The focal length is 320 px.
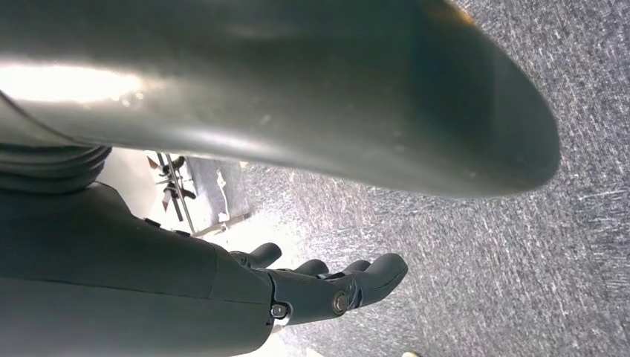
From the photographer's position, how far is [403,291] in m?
0.948
